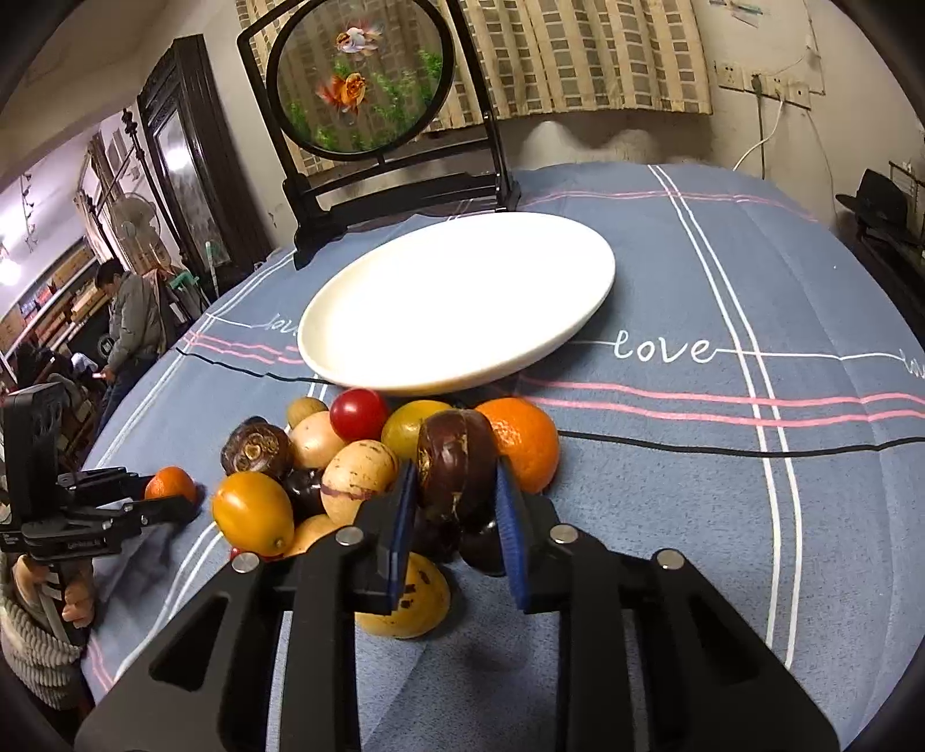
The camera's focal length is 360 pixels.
The longest measurement of the dark brown fruit at [457, 453] is around 3.7 centimeters.
The Euclidean distance from the white plate at [457, 303] to the red cherry tomato at [358, 410] measures 14.1 centimeters.
Side to side, the width of the dark brown fruit at [457, 453] is about 2.4 centimeters.
Ranking the red cherry tomato at [358, 410] and the white plate by depth, the farther comes out as the white plate.
